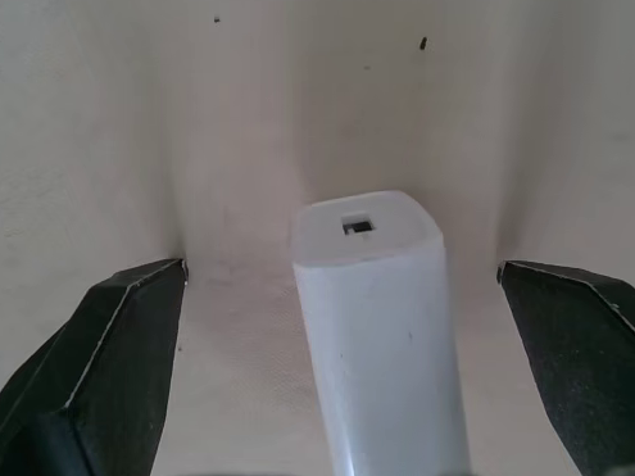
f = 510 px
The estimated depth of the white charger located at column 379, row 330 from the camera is 3.1 in.
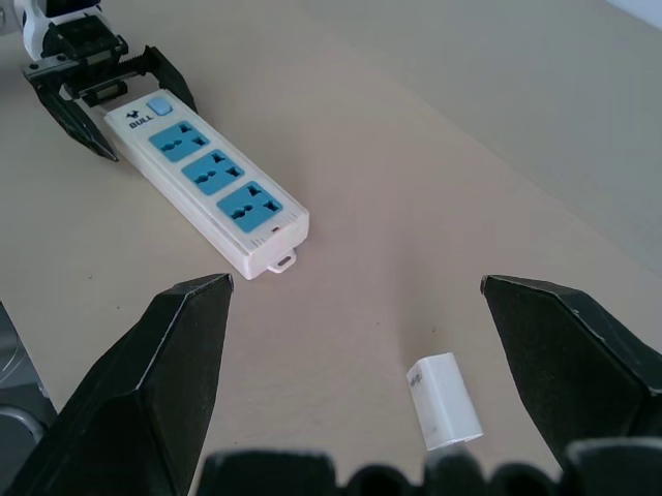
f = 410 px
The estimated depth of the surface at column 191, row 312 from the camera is 3.0 in.
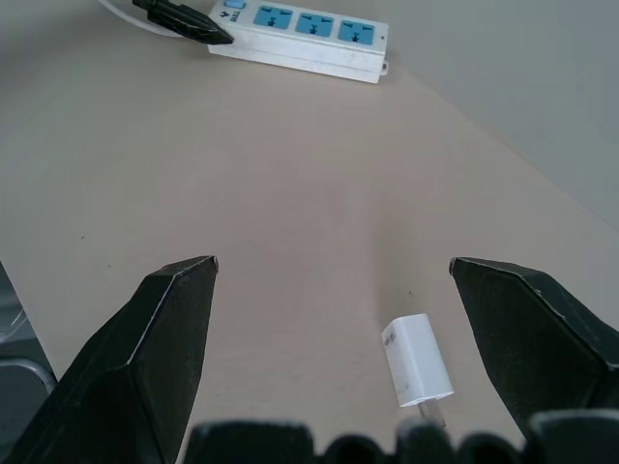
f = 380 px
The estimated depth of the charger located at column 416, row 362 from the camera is 8.0 in.
